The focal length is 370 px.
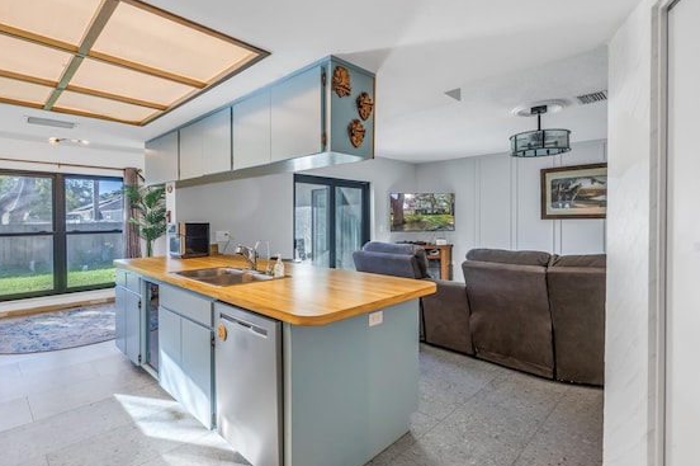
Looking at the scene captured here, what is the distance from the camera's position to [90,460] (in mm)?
1889

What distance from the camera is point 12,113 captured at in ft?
11.2

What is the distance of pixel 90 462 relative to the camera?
1.87 metres

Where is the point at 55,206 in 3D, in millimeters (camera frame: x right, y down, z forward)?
(-4141, -368, 5055)

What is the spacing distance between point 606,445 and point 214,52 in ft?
9.49

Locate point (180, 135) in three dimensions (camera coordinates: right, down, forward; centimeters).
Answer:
(-169, -97, 367)

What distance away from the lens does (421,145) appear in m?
5.82

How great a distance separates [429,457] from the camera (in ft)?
6.55

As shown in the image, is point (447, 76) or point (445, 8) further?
point (447, 76)

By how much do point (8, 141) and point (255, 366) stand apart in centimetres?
518

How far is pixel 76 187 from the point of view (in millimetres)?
5265

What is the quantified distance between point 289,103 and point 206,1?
33.8 inches

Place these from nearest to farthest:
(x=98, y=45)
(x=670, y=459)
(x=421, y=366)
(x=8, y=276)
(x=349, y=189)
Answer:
(x=670, y=459) → (x=98, y=45) → (x=421, y=366) → (x=8, y=276) → (x=349, y=189)

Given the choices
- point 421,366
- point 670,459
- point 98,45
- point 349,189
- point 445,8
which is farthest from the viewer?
point 349,189

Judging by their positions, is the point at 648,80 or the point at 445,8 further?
the point at 445,8

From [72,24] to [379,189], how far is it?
17.9 feet

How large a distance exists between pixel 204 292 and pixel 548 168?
19.3 feet

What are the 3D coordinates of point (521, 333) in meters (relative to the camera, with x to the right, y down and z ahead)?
(1.40, 0.82, 3.08)

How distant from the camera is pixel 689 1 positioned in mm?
1328

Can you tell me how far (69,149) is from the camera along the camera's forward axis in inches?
199

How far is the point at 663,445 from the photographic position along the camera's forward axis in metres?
1.37

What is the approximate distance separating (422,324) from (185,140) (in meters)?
2.96

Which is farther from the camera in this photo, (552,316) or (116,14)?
(552,316)
